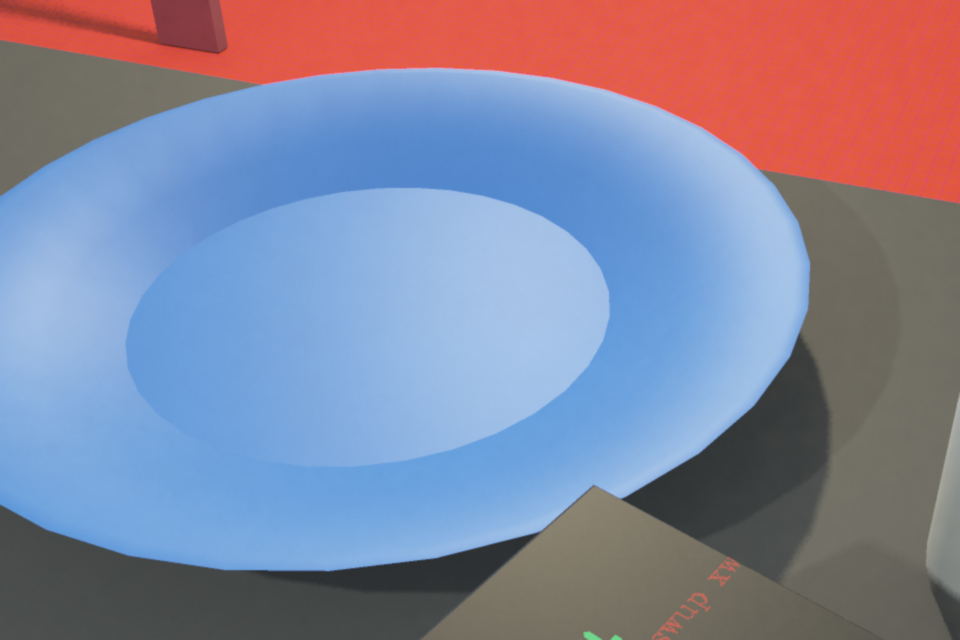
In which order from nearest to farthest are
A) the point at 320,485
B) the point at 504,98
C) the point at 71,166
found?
the point at 320,485
the point at 71,166
the point at 504,98

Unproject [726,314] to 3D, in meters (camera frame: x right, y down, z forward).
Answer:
(0.049, -0.001, 0.246)

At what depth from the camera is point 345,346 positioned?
0.857 ft

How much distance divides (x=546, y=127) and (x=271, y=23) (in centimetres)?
246.8

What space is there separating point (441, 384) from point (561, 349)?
0.027 m

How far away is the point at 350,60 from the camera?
248.2cm

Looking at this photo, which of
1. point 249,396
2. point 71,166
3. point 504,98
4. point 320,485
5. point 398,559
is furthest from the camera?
point 504,98

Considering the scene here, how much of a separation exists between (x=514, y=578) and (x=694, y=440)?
0.062 m

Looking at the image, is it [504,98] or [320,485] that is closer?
[320,485]

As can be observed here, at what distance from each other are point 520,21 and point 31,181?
7.836 feet

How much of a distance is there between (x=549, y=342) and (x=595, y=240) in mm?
40

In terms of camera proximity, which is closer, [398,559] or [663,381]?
[398,559]

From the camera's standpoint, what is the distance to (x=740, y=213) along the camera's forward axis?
273 millimetres

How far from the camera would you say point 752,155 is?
206.8cm

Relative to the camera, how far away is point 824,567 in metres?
0.209

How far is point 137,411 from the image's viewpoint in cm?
24.5

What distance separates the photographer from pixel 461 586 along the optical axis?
21.0cm

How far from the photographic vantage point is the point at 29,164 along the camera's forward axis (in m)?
0.347

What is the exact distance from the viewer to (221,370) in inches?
10.10

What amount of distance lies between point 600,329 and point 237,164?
112mm

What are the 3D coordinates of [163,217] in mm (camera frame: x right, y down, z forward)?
(-77, -25, 301)

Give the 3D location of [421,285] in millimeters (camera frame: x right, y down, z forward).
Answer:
(-13, -8, 279)

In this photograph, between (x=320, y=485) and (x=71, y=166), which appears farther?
(x=71, y=166)
